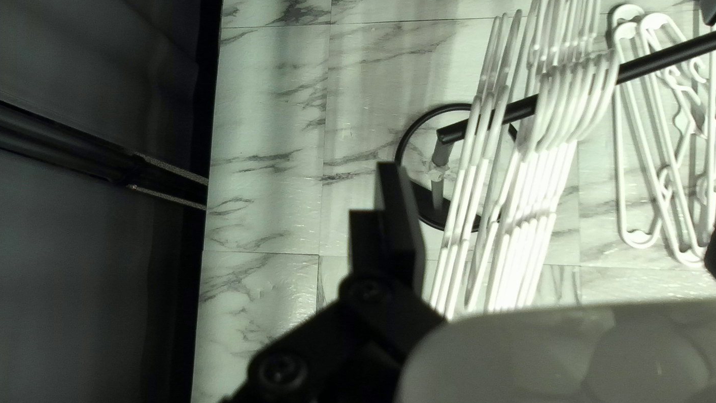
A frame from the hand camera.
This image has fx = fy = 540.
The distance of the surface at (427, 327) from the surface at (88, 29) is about 68.6 cm.
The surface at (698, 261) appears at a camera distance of 63.2 cm.
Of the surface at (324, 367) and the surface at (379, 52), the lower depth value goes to the surface at (324, 367).
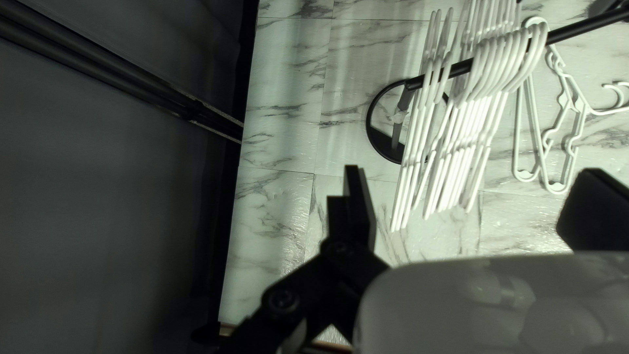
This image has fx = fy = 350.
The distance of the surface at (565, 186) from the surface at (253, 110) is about 58.0 cm.
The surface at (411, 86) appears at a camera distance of 32.8 cm.
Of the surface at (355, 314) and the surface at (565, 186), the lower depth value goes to the surface at (355, 314).
